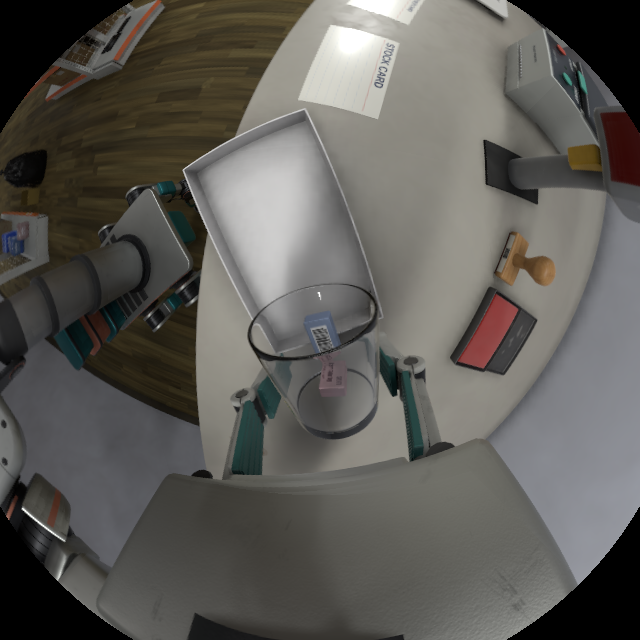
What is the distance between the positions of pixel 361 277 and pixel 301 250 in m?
0.063

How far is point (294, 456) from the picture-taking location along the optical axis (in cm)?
35.5

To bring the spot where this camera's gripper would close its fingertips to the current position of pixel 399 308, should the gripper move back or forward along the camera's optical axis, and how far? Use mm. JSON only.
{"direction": "forward", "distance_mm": 60}

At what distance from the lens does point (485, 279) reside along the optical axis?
0.214 metres

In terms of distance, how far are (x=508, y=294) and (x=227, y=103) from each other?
138.1 cm

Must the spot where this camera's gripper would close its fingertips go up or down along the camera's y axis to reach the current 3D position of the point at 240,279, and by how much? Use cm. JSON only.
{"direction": "up", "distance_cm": 7.4}

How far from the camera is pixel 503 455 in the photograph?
31.8cm

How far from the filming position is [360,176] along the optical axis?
17.0 cm

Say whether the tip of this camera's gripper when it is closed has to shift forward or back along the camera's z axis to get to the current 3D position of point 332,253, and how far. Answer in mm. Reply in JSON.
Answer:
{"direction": "forward", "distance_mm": 32}

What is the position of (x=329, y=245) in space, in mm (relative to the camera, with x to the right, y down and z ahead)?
(9, -69, 198)

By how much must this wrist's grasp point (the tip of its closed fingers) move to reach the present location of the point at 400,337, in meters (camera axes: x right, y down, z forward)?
(0.087, -0.015, 0.076)

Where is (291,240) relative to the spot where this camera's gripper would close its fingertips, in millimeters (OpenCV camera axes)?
(-32, -108, 26)

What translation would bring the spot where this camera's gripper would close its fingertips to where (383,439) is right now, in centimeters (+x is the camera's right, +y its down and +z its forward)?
(10.4, 17.1, 16.8)

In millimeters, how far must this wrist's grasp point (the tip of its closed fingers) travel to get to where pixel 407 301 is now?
118

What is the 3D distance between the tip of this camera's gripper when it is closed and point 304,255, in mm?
103

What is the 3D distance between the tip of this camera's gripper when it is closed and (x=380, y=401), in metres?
0.166

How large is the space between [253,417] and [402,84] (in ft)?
1.023

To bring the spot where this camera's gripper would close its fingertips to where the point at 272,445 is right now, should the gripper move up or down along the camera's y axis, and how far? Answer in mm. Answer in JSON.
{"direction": "down", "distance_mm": 181}

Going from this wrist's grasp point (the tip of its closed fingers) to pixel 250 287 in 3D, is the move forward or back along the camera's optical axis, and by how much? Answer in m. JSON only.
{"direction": "forward", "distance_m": 0.045}

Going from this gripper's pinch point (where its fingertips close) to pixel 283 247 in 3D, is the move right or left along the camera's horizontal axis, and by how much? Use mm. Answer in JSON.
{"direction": "left", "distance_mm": 40}
